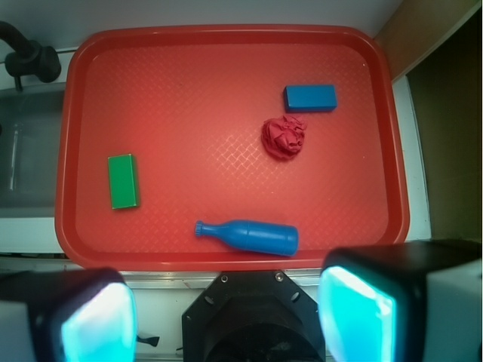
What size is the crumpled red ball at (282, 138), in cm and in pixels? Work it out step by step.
Physical size ~ 5.7 cm
Opposite edges: (280, 160), (285, 116)
Size in pixels = sqrt((285 - 280)**2 + (160 - 116)**2) = 44 px
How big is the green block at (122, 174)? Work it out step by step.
Physical size ~ 6.5 cm
Opposite edges: (121, 155), (126, 207)
Size in pixels = sqrt((126 - 121)**2 + (207 - 155)**2) = 52 px
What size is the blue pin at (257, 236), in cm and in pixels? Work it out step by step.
Physical size ~ 11.7 cm
Opposite edges: (195, 229), (298, 242)
Size in pixels = sqrt((298 - 195)**2 + (242 - 229)**2) = 104 px
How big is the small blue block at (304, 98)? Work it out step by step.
Physical size ~ 6.7 cm
Opposite edges: (285, 98), (336, 98)
Size in pixels = 336 - 285 = 51 px
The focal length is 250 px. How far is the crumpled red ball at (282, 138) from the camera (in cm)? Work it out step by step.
Depth = focal length * physical size / size in pixels = 250 * 5.7 / 44 = 32.4 cm
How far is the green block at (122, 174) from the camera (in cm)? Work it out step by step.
Depth = focal length * physical size / size in pixels = 250 * 6.5 / 52 = 31.2 cm
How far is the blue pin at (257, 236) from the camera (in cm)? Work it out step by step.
Depth = focal length * physical size / size in pixels = 250 * 11.7 / 104 = 28.1 cm
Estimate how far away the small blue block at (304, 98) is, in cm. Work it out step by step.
Depth = focal length * physical size / size in pixels = 250 * 6.7 / 51 = 32.8 cm
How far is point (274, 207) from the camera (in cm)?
30.8
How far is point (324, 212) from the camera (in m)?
0.308
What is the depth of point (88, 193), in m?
0.311
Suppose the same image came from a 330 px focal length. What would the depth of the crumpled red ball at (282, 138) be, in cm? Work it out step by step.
Depth = focal length * physical size / size in pixels = 330 * 5.7 / 44 = 42.8 cm
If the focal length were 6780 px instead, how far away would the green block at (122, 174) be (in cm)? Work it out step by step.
Depth = focal length * physical size / size in pixels = 6780 * 6.5 / 52 = 847.5 cm
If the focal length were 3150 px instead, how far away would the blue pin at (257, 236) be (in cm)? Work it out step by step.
Depth = focal length * physical size / size in pixels = 3150 * 11.7 / 104 = 354.4 cm
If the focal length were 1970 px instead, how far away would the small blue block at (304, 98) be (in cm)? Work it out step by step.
Depth = focal length * physical size / size in pixels = 1970 * 6.7 / 51 = 258.8 cm
